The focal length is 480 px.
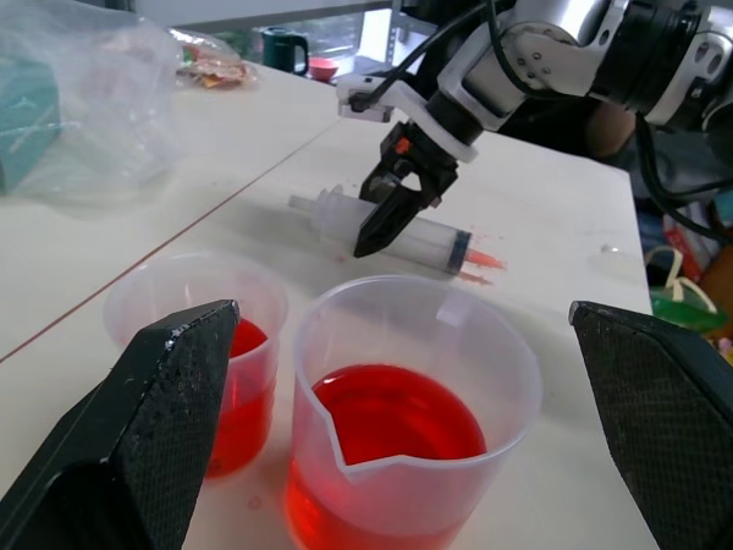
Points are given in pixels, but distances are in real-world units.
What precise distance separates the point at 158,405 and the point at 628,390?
2.85 inches

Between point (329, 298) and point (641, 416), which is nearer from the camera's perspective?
point (641, 416)

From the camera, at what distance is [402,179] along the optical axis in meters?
0.368

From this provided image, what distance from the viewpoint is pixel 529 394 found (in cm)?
18.6

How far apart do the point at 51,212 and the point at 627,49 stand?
1.353ft

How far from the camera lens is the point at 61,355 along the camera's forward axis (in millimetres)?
271

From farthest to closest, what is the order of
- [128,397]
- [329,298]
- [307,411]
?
1. [329,298]
2. [307,411]
3. [128,397]

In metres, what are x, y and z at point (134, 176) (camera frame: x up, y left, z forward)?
(0.087, 0.204, 0.424)

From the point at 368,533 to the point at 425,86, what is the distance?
0.306 metres

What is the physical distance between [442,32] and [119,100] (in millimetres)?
308

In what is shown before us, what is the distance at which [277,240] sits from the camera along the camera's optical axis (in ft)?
1.290

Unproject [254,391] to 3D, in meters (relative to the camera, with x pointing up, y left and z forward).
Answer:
(-0.051, 0.049, 0.210)

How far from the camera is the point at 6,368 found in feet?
0.845

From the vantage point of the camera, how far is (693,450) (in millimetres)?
64

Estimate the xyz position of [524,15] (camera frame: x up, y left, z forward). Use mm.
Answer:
(153, -93, 286)

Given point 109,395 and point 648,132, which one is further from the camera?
point 648,132

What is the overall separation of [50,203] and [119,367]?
384 mm

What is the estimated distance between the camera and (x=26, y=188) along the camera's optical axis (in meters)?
0.382

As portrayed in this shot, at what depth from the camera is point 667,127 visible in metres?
0.300

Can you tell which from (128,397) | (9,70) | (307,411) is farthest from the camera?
(9,70)

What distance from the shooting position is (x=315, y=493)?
181mm
